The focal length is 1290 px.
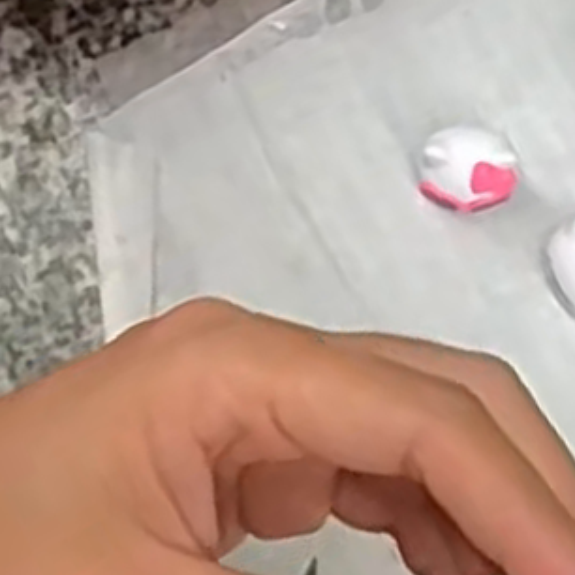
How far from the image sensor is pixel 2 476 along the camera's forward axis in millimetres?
196

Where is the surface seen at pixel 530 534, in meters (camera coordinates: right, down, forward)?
(0.033, 0.033, 0.174)

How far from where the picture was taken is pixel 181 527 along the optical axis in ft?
0.635

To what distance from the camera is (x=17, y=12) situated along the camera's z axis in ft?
1.185

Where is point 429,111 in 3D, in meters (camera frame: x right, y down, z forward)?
(0.038, -0.048, 0.345)

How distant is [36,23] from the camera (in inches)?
14.21

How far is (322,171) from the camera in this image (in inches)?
13.56

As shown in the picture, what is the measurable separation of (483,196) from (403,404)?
15.6 cm

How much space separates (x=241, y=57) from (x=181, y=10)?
2.4 cm

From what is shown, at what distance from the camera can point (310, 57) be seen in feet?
1.140

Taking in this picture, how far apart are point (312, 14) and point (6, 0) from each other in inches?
3.39

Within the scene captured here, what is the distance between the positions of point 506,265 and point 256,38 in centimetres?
9.2

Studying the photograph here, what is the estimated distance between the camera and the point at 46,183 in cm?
35.2

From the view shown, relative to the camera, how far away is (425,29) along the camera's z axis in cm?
34.7

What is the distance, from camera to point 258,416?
0.609 ft

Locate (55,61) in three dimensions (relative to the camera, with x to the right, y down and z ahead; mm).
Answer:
(-64, -63, 358)

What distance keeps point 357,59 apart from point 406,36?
0.015m
